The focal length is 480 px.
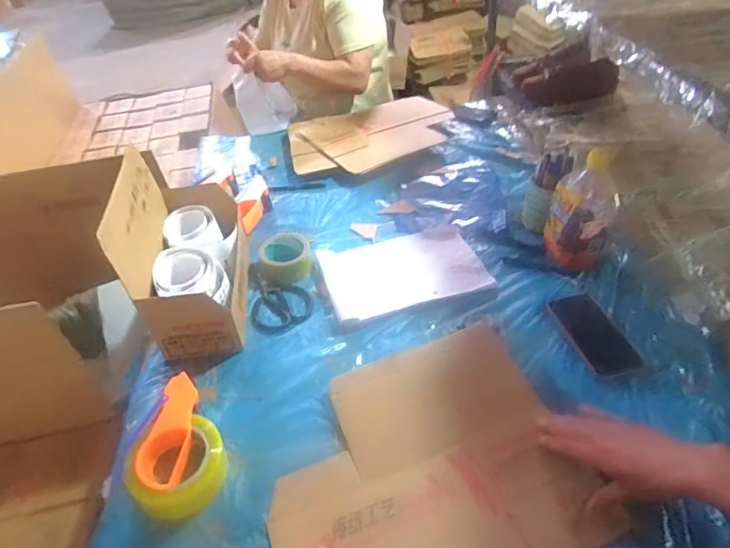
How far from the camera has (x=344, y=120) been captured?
1.390m

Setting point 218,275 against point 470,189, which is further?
point 470,189

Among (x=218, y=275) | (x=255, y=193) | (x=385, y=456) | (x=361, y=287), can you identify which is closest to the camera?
(x=385, y=456)

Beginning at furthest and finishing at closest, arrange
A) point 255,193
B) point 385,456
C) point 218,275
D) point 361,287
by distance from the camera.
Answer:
point 255,193 → point 361,287 → point 218,275 → point 385,456

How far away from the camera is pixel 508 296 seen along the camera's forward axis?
0.829m

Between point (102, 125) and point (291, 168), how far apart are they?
1032 millimetres

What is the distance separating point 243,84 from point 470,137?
684 mm

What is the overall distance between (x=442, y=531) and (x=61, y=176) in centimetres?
97.2

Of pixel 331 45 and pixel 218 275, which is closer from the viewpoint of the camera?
pixel 218 275

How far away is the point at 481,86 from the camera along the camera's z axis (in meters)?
1.627

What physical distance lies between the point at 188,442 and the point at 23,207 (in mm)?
689

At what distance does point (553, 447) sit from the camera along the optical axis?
0.597m

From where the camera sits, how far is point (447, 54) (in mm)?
2554

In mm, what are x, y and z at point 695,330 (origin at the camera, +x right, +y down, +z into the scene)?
(496, 85, 715)

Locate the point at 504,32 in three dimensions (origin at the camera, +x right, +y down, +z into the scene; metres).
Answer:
(0.734, -1.272, 2.509)

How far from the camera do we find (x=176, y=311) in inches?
27.04

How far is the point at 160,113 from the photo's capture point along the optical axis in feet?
6.187

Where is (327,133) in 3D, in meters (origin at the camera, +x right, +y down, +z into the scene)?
(-0.101, -0.381, 1.296)

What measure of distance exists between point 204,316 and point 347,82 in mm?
982

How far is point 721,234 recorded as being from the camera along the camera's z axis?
34.61 inches

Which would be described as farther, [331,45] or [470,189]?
[331,45]

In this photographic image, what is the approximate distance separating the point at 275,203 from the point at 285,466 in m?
0.626

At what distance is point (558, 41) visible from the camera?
7.448ft
